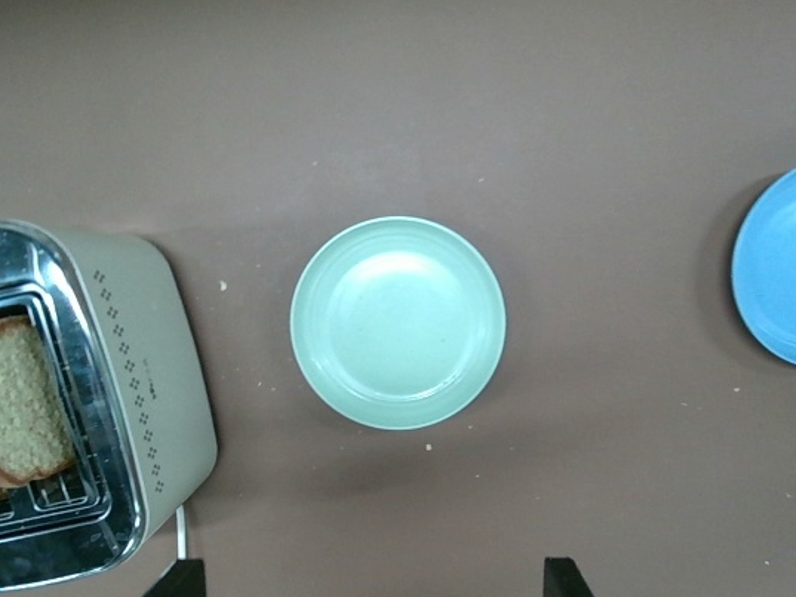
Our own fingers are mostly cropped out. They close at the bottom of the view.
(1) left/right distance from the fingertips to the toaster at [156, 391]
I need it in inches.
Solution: 7.4 inches left
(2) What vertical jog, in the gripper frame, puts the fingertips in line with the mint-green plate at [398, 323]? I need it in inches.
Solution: 2.2 inches up
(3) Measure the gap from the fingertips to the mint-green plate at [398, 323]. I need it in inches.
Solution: 15.7 inches
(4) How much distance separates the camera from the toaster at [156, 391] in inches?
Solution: 17.5 inches
